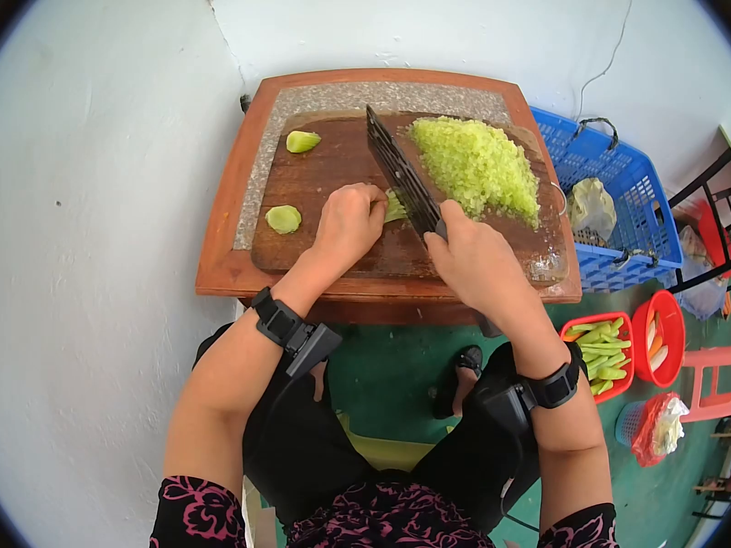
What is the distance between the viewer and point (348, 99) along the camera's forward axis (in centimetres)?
46.6

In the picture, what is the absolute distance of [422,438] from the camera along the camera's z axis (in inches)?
26.48

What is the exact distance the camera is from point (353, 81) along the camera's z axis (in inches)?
18.86

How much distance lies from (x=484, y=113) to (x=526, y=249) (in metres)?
0.30

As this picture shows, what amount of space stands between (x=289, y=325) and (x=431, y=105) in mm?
454

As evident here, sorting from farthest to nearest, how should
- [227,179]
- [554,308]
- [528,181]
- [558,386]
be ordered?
[554,308] → [227,179] → [528,181] → [558,386]

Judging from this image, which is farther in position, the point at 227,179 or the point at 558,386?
the point at 227,179

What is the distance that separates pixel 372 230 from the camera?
294 millimetres

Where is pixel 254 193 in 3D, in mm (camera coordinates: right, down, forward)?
(-177, -129, 411)

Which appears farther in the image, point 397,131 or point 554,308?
point 554,308

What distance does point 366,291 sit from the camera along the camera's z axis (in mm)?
362

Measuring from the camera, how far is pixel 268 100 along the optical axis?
476 millimetres

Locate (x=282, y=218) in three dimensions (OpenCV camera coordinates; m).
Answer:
(-0.108, -0.072, 0.349)

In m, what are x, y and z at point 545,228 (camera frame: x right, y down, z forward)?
(0.263, -0.067, 0.346)

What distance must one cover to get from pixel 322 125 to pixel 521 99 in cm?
43.8

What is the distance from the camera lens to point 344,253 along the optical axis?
0.28m

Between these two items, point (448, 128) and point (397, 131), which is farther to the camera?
point (397, 131)

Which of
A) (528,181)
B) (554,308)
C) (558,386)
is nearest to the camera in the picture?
(558,386)

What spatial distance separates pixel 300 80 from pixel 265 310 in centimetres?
51.3

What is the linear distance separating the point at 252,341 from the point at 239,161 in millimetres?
341

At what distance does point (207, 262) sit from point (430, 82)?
540 mm

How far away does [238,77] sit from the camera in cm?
51.7

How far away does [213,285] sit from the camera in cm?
37.0
